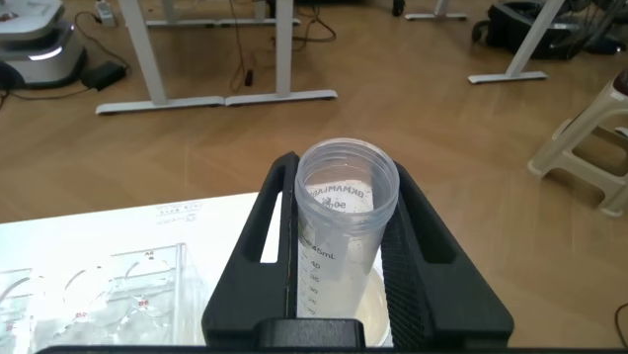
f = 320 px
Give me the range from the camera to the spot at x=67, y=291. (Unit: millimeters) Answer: approx. 217 mm
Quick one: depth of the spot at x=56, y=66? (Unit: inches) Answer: approx. 61.5 in
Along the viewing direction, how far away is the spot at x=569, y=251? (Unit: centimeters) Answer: approx. 121.9 cm
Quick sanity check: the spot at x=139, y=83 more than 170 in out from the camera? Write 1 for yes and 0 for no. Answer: 0
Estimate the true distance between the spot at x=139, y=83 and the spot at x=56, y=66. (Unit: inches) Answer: approx. 14.5 in
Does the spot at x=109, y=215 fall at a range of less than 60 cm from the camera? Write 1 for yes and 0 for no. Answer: 1
